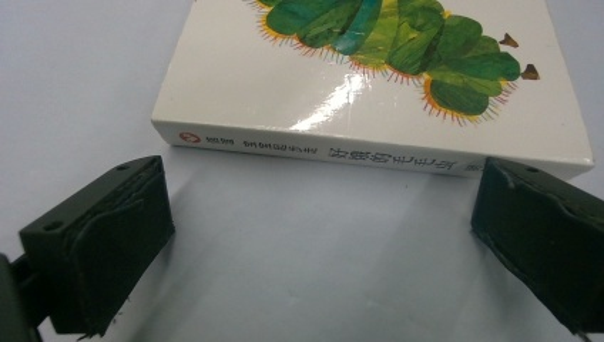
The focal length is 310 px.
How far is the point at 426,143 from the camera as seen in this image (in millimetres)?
90

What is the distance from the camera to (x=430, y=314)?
0.087m

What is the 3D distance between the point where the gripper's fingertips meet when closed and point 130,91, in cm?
8.3

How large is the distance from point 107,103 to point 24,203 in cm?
4.2

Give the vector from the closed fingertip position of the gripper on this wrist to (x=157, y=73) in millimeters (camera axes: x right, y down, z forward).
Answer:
(-65, -45, 5)

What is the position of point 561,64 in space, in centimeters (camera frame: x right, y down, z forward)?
(8.7, -3.6, 10.2)

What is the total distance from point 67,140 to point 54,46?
46 mm

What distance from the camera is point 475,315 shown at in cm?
8.7

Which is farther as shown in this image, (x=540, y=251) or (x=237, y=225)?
(x=237, y=225)

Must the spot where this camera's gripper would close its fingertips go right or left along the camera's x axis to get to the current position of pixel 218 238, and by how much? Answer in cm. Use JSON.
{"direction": "left", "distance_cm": 3.5}

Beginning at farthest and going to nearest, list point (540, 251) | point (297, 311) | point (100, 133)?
point (100, 133)
point (297, 311)
point (540, 251)

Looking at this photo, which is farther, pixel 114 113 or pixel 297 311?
pixel 114 113

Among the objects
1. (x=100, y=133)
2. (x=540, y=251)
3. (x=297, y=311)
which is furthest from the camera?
(x=100, y=133)

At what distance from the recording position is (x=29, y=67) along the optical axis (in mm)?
119

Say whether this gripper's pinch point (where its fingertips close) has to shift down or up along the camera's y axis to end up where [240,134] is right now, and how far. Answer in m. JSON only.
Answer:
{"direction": "up", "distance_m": 0.019}

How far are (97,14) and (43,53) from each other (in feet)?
0.087

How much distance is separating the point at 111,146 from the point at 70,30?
0.061 meters

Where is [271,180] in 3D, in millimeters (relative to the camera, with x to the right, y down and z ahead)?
(-10, 3, 102)

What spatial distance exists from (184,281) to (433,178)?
0.278 ft

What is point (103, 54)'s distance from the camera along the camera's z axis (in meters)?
0.122

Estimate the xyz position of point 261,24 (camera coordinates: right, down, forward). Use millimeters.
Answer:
(-14, -51, 108)

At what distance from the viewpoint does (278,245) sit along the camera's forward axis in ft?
0.309

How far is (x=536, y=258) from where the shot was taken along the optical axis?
6.4 cm

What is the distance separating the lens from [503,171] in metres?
0.074

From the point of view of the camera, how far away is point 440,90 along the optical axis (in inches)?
3.83

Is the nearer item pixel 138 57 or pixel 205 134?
pixel 205 134
